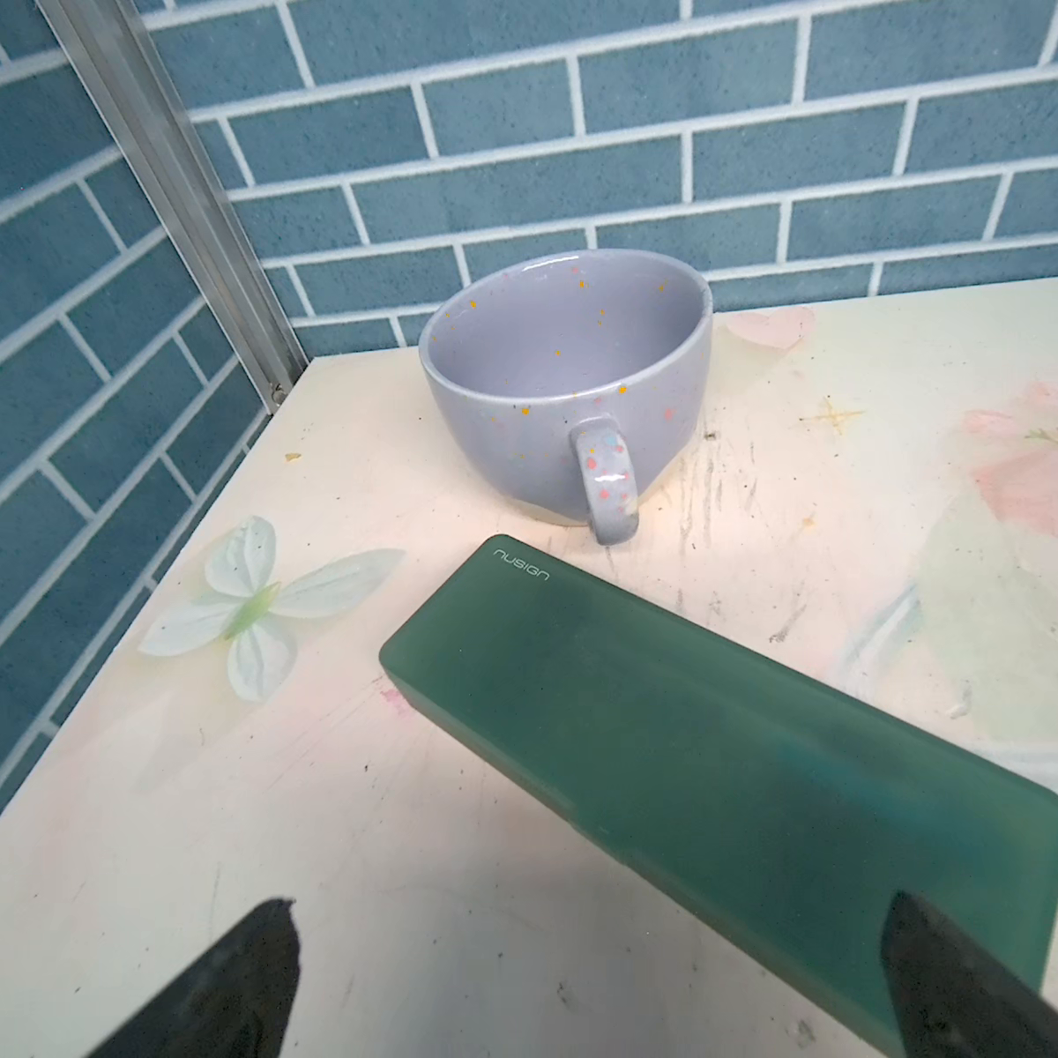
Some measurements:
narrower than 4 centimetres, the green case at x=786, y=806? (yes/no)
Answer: No.
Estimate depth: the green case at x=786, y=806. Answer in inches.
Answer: 6.6
